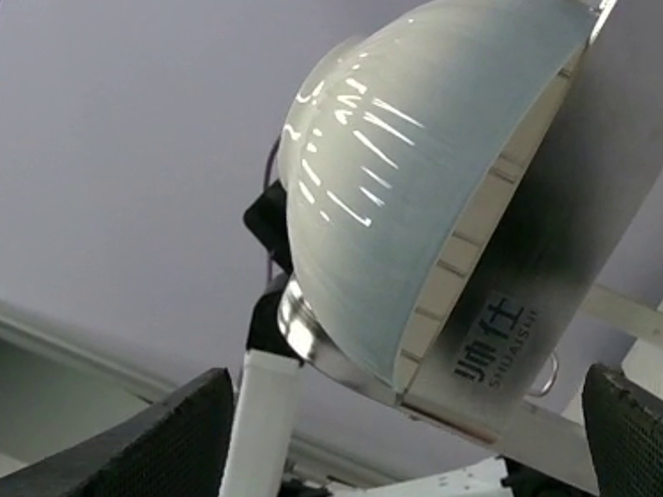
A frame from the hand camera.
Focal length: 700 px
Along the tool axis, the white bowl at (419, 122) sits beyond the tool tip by 4 cm.
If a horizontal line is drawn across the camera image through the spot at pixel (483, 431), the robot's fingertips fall above it.
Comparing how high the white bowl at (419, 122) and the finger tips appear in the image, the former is higher.
